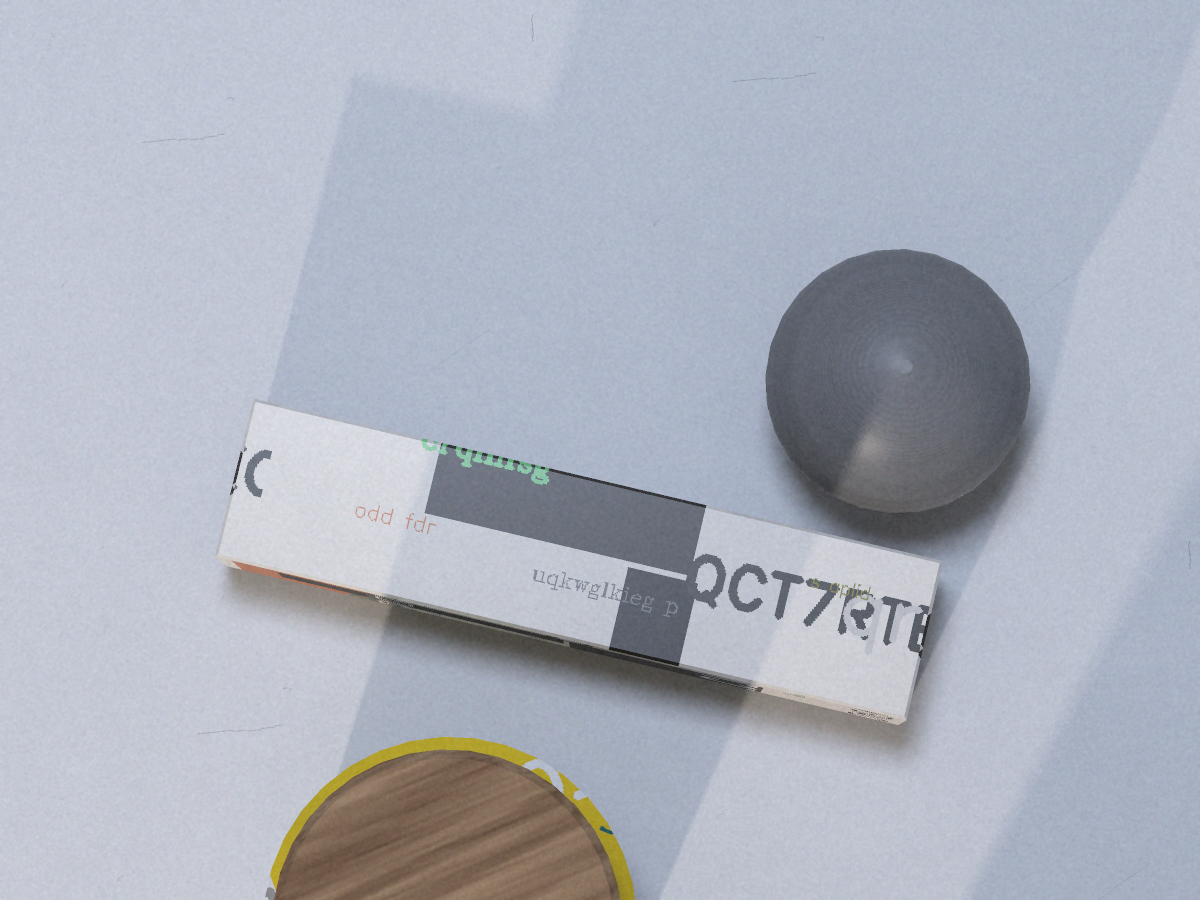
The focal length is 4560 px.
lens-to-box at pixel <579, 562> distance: 114 cm
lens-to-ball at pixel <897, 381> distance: 112 cm
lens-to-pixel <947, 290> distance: 113 cm
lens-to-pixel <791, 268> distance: 119 cm
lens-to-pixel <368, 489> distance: 115 cm
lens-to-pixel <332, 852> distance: 103 cm
